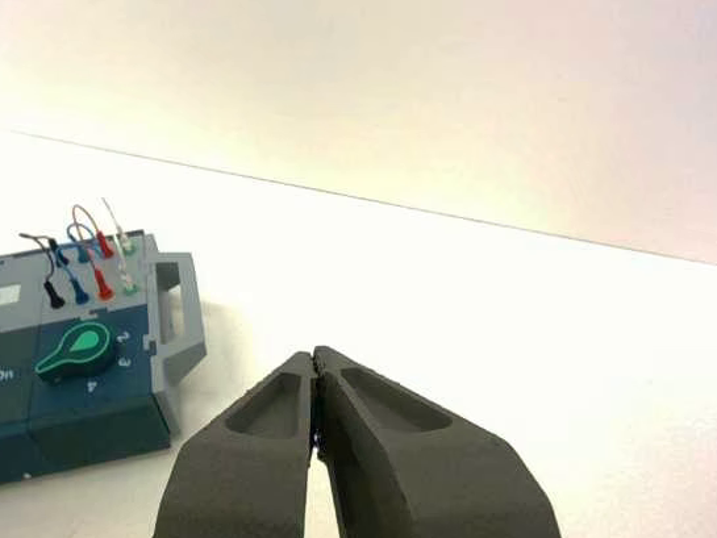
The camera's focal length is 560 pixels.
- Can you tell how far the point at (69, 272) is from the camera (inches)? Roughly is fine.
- Estimated at 19 inches.
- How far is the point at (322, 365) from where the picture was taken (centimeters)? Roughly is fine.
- The camera is 13 centimeters from the point at (322, 365).
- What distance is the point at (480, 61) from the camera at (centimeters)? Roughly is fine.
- Its depth is about 60 centimeters.
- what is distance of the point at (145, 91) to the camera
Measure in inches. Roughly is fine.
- 29 inches, roughly.
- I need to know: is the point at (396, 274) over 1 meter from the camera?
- no
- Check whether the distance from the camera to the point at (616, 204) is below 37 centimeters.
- no
